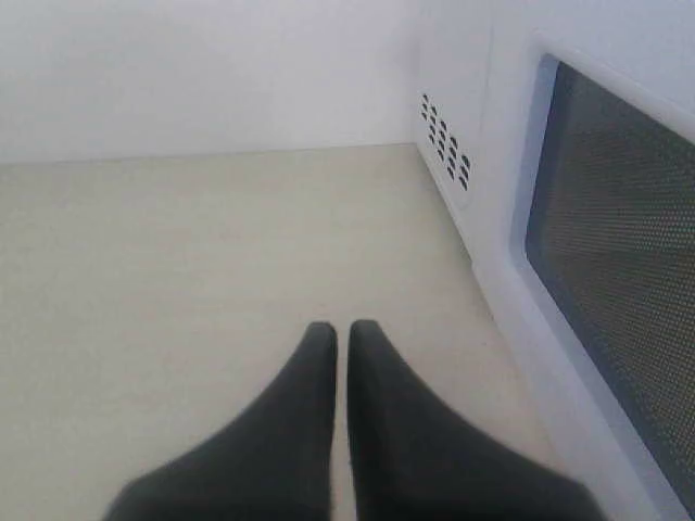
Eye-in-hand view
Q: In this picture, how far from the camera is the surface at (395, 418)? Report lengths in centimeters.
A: I'd estimate 7.5 cm.
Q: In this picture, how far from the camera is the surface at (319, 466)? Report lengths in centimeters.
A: I'd estimate 6.1 cm.
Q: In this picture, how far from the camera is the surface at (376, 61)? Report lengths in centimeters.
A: I'd estimate 58.4 cm.
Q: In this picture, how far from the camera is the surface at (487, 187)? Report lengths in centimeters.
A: I'd estimate 37.3 cm.
